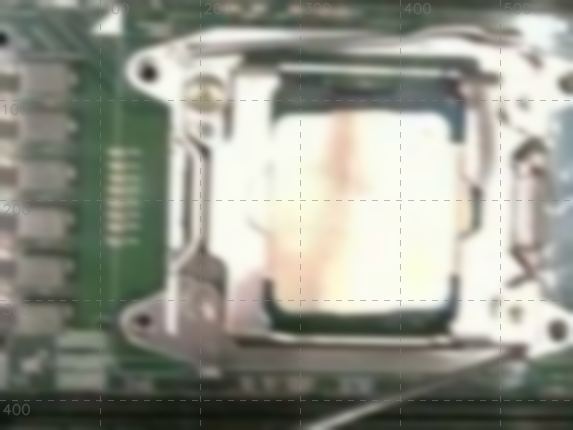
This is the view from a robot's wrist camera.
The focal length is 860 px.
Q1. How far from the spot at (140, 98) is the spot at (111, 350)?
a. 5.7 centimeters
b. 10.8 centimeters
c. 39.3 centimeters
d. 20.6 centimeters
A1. a. 5.7 centimeters

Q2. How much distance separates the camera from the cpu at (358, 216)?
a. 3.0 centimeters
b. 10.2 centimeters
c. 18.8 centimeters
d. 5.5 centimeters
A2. c. 18.8 centimeters

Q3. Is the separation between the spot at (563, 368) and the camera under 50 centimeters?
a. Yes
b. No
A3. a. Yes

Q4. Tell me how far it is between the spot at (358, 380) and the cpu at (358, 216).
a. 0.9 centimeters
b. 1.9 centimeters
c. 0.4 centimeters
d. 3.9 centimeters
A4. d. 3.9 centimeters

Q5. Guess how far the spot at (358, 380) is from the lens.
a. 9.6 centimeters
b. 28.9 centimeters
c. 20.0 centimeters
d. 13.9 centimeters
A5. c. 20.0 centimeters

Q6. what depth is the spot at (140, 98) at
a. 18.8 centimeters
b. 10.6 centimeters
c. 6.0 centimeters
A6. a. 18.8 centimeters

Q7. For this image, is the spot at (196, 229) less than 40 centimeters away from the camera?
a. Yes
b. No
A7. a. Yes

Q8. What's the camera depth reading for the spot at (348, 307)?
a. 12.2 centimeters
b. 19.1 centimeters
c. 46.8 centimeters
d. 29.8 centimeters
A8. b. 19.1 centimeters

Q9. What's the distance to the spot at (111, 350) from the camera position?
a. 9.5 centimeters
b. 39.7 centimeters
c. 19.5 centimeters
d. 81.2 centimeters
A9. c. 19.5 centimeters

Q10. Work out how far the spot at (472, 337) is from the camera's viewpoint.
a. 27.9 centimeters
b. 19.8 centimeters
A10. b. 19.8 centimeters

